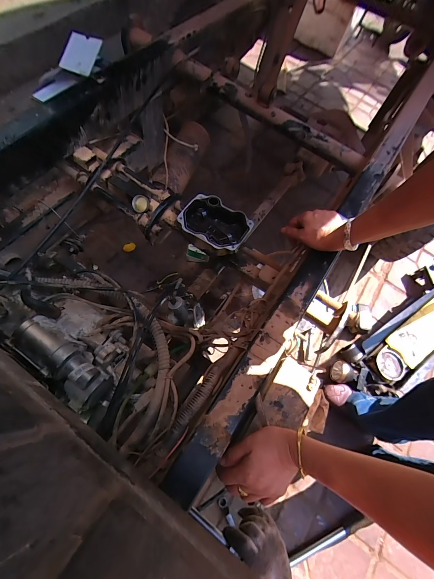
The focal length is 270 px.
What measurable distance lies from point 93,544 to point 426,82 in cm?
122.2

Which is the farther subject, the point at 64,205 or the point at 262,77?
the point at 262,77

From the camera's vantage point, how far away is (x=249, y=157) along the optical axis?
1.383 meters

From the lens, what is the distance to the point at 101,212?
820mm

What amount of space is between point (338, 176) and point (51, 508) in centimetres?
155.4

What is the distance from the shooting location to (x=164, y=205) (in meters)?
0.645

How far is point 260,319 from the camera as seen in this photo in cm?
52.0

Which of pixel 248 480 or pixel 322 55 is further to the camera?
pixel 322 55

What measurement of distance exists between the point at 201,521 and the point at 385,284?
1.169m

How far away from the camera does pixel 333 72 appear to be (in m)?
1.962

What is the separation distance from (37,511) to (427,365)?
4.124ft

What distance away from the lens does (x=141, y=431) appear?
16.95 inches

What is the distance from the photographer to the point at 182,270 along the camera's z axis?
1080 millimetres

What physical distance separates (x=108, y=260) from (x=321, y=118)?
39.64 inches

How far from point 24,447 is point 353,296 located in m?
1.260

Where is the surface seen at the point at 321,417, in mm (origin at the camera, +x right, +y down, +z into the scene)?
(179, 219, 455)

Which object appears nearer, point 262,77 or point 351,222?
point 351,222

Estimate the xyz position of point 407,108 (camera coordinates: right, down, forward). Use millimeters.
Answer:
(535, -509, 750)

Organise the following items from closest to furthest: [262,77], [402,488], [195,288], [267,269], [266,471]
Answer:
[402,488]
[266,471]
[267,269]
[195,288]
[262,77]

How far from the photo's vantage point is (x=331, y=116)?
1.066 meters

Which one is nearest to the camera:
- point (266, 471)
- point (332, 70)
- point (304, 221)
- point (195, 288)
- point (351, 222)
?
point (266, 471)

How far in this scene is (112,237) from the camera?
43.82 inches

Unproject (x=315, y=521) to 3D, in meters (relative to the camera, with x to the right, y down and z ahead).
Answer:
(0.298, 0.701, 0.806)
